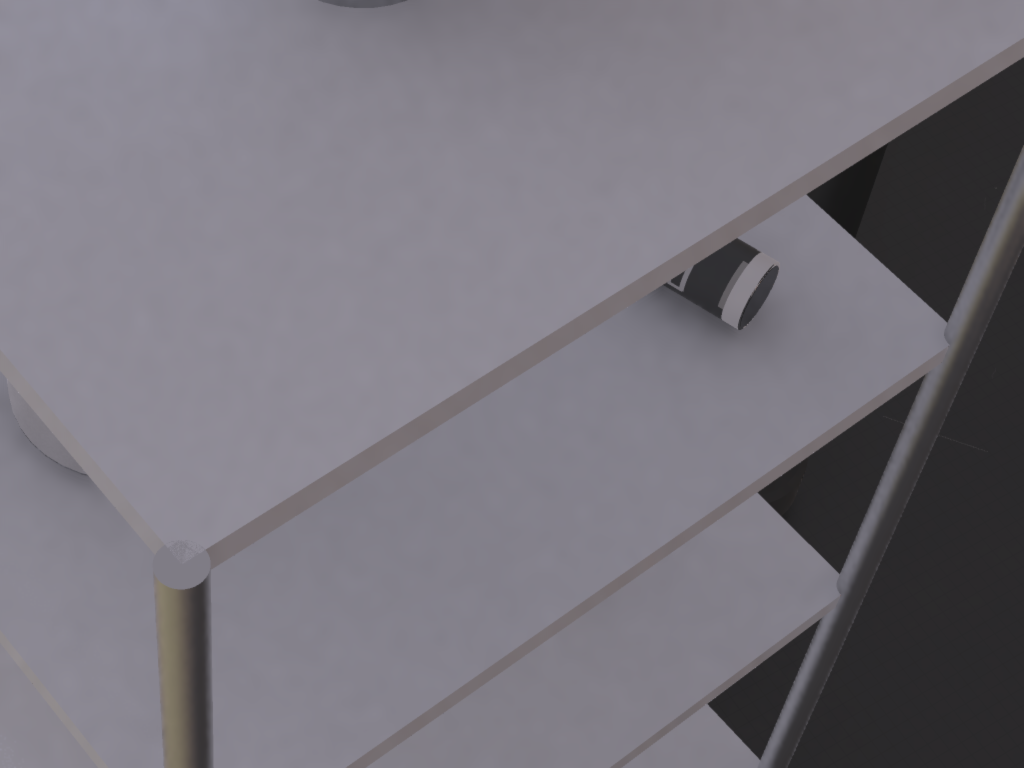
Which is nearest the camera out of the point at 855,171 and the point at 862,384?
point at 862,384
Which is nearest the camera out of the point at 748,305 and the point at 1020,276?
point at 748,305
Which is nearest the camera out of the point at 791,470 and the point at 144,674?
point at 144,674
Let me know the depth of the point at 745,347. (in inches) Just the number.
29.6
Please compute the straight-line distance between the point at 1020,276 and the point at 862,384. (in inches) Just the number.
29.2
